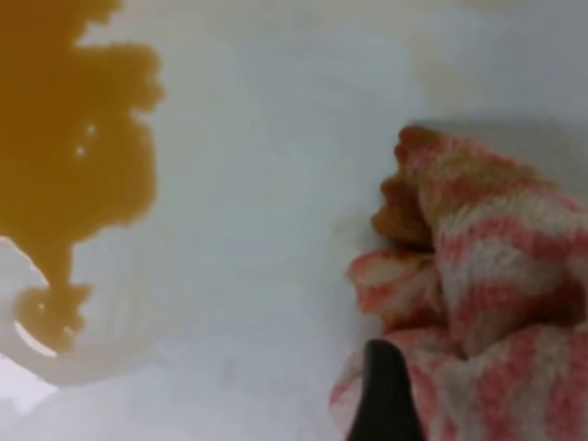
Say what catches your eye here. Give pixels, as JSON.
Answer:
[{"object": "rag", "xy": [487, 266]}, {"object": "big stain", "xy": [64, 138]}]

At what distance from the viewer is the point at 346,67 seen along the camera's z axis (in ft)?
0.574

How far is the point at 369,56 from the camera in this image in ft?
0.570
